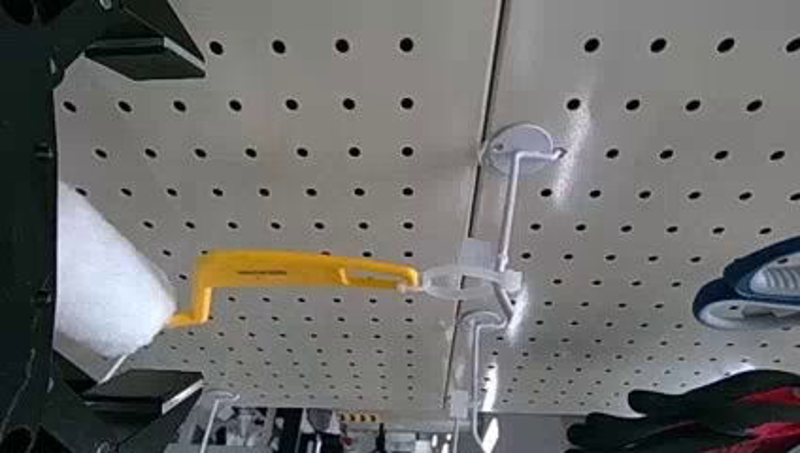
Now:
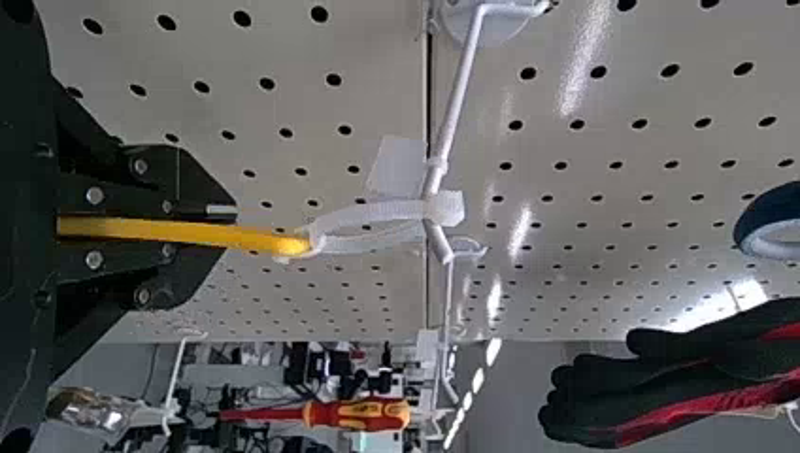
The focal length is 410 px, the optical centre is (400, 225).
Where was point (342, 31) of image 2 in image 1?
[422, 162]
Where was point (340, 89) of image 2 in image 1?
[412, 198]
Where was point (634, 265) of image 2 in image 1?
[630, 340]
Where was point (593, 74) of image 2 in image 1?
[591, 195]
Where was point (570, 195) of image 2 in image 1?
[576, 279]
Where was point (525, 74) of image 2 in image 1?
[544, 193]
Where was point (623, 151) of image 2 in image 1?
[615, 248]
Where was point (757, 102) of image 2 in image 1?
[709, 217]
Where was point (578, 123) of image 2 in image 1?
[581, 227]
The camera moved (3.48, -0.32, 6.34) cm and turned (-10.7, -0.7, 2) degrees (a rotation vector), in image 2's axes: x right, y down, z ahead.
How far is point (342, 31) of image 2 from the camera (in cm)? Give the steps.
Same point in image 1: (422, 162)
Lens distortion: small
With the camera's turn undone = (422, 162) rotated by (10.7, 0.7, -2) degrees = (425, 79)
Disparity in x = 425 - 342 = 83 px
Pixels from centre = 425 - 400 = 25 px
Depth = (focal length * move right - pixels from centre * move ahead) / disparity = (410 * 3.48 - 25 * 6.34) / 83 = (1426.8 - 158.5) / 83 = 1268.3 / 83 = 15.3 cm
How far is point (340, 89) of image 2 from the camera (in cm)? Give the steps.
Same point in image 1: (412, 198)
Lens distortion: small
With the camera's turn undone = (412, 198) rotated by (10.7, 0.7, -2) degrees = (415, 119)
Disparity in x = 415 - 340 = 75 px
Pixels from centre = 415 - 400 = 15 px
Depth = (focal length * move right - pixels from centre * move ahead) / disparity = (410 * 3.48 - 15 * 6.34) / 75 = (1426.8 - 95.1) / 75 = 1331.7 / 75 = 17.8 cm
